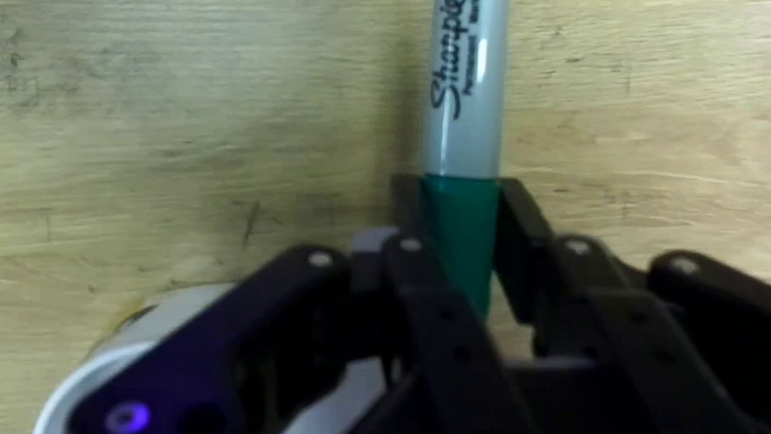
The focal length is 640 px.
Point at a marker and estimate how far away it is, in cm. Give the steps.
Pixel: (468, 49)
Edges: (430, 77), (504, 81)
Span in the image = √((504 − 430)² + (81 − 77)²) = 74 px
True span ≈ 1.9 cm
Depth = focal length × true span / span in the image = 640 × 1.9 / 74 = 16.4 cm
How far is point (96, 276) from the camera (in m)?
0.283
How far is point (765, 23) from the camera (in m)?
0.300
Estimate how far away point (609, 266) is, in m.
0.123
